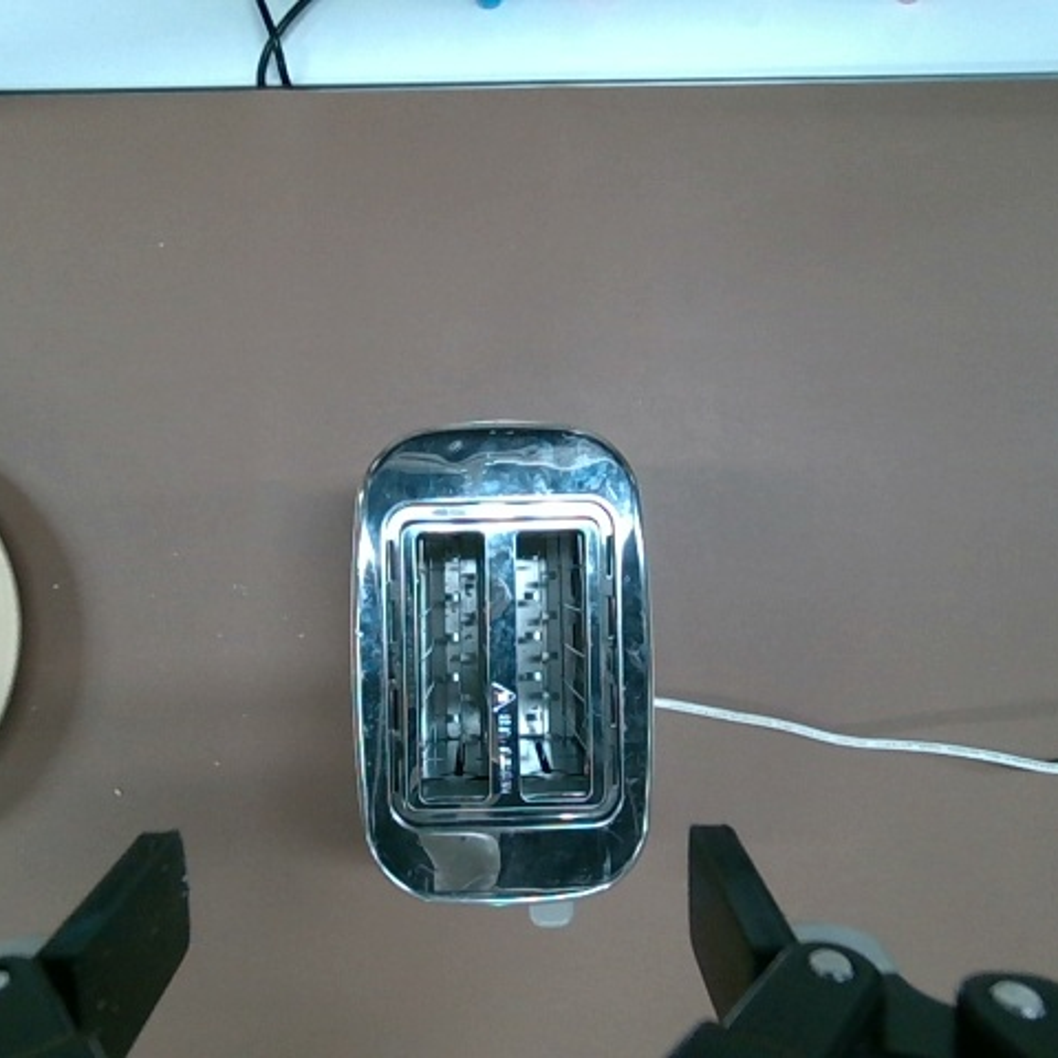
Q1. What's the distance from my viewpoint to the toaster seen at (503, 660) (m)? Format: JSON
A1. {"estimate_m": 0.444}

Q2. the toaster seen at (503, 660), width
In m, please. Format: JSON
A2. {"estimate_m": 0.155}

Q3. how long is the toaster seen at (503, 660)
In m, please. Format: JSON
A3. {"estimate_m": 0.245}

